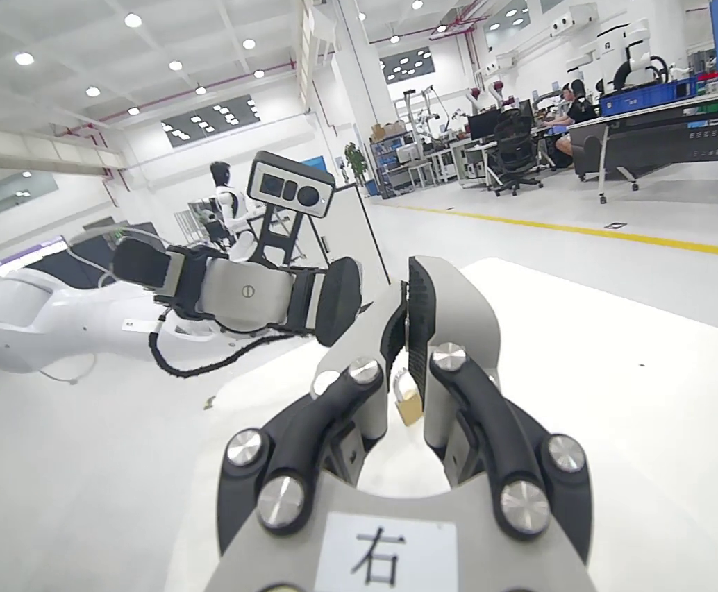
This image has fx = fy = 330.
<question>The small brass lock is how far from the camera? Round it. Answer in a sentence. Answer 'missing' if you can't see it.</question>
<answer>It's roughly 0.4m from the lens.</answer>
